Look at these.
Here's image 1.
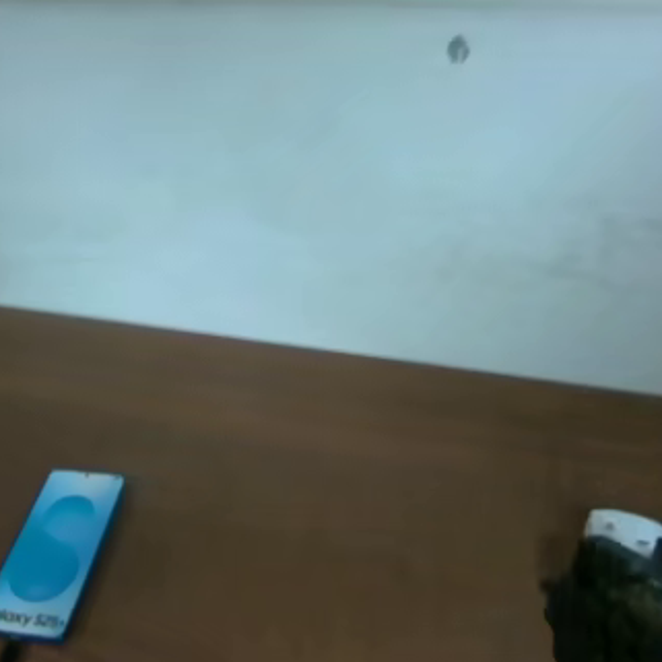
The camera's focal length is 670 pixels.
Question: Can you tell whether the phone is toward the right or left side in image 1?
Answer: left

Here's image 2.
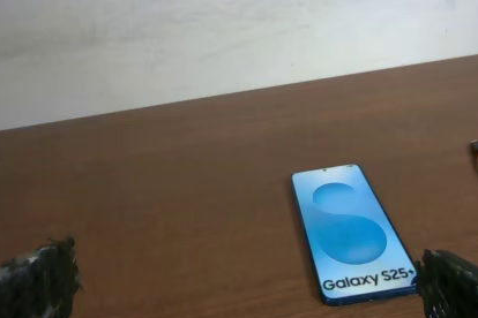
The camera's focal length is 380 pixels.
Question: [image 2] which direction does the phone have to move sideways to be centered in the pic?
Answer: left

